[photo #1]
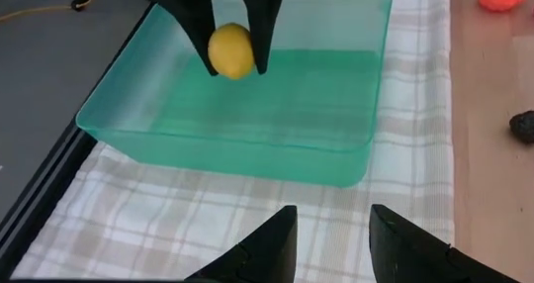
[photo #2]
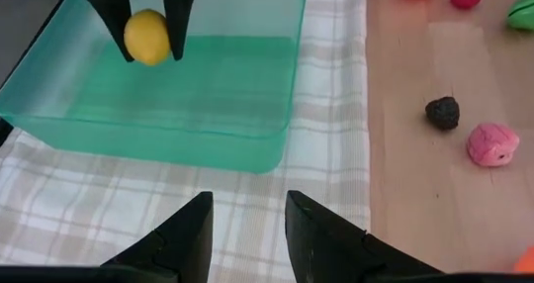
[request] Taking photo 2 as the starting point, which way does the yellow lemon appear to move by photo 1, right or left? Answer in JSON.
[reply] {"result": "right"}
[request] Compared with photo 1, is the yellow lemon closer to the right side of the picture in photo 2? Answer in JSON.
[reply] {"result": "no"}
